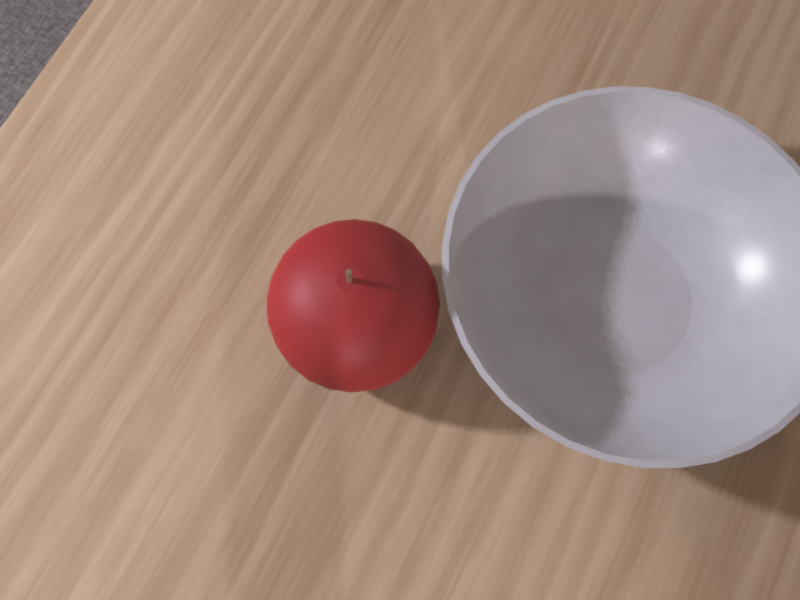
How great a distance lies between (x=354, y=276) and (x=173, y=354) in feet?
0.385

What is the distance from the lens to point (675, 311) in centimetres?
42.6

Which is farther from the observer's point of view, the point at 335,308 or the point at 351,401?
the point at 351,401

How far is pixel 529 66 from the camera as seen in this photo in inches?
18.60

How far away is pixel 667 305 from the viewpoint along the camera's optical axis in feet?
1.401

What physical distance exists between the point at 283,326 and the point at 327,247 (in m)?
0.038

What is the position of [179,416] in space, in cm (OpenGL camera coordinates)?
(-10.5, -5.6, -41.2)

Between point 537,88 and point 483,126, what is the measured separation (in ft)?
0.125

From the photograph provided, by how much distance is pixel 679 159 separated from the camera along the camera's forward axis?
0.427 m

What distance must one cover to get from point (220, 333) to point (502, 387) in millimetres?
145

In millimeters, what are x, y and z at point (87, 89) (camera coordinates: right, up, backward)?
(-169, 114, -466)

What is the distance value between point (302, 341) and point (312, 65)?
182mm

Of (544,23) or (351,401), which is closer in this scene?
(351,401)

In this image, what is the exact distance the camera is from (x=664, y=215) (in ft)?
1.437

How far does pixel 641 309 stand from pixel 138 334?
0.815 feet

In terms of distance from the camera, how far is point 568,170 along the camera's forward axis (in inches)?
16.99

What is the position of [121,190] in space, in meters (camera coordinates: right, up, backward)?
(-0.145, 0.057, -0.448)

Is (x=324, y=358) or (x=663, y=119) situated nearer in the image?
(x=324, y=358)

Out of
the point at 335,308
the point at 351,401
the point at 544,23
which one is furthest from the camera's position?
the point at 544,23

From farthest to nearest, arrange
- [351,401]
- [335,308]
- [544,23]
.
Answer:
[544,23], [351,401], [335,308]

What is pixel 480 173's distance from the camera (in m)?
0.400

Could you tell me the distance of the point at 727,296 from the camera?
42.3 cm

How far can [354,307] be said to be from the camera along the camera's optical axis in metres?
0.355
